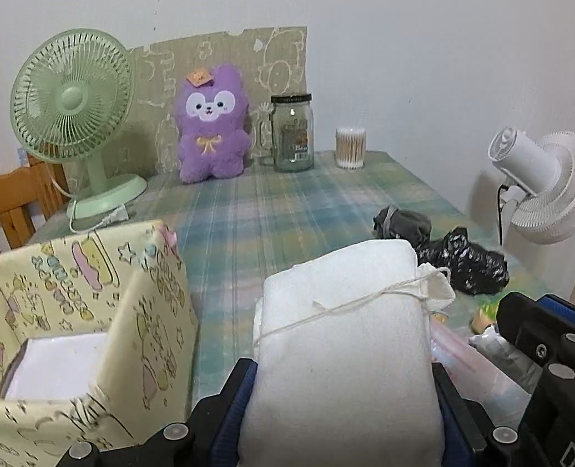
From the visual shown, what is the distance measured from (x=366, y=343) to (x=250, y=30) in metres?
0.67

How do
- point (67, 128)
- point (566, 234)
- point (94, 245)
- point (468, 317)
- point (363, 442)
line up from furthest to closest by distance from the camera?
point (566, 234)
point (67, 128)
point (468, 317)
point (94, 245)
point (363, 442)

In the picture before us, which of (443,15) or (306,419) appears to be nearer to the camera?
(306,419)

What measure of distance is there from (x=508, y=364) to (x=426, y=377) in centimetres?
4.3

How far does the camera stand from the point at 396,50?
0.63 m

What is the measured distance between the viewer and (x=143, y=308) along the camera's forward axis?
16.0 centimetres

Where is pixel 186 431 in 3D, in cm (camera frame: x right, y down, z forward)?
(-2.7, 4.8, 7.3)

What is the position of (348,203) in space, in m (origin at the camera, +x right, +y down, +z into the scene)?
(0.084, -0.042, 0.470)

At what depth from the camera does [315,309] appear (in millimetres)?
117

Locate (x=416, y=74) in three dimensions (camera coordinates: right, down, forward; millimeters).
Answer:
(268, -362, 659)

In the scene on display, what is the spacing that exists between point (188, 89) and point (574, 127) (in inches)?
41.13

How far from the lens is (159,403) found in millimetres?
150

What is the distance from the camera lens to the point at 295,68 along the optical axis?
64.0cm

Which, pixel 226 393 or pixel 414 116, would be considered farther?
pixel 414 116

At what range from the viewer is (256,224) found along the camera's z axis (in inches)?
16.96

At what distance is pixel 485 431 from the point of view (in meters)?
0.06

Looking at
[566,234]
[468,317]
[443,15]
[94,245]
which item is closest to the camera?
[94,245]

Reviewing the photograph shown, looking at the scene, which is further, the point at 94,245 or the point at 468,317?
the point at 468,317

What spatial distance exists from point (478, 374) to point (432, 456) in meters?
0.14

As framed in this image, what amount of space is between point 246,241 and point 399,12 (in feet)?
1.94

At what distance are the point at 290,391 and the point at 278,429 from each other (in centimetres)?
1.2

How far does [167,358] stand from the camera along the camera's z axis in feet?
0.58

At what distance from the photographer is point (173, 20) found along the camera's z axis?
1.843 feet
